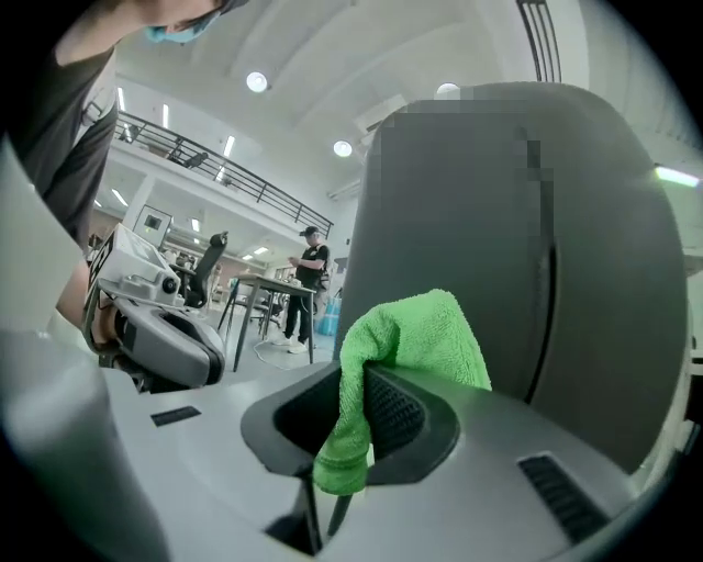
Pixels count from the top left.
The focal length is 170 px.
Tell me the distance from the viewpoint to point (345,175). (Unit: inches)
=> Maybe 207.2 inches.
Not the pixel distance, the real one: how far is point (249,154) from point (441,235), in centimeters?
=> My estimate is 592.8 centimeters.
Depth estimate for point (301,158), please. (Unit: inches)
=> It's roughly 171.0 inches from the lens.
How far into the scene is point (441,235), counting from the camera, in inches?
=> 4.6 inches, roughly.
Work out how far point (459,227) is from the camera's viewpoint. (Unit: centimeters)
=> Roughly 10.9 centimeters from the viewpoint.
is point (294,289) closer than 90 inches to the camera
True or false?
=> True.
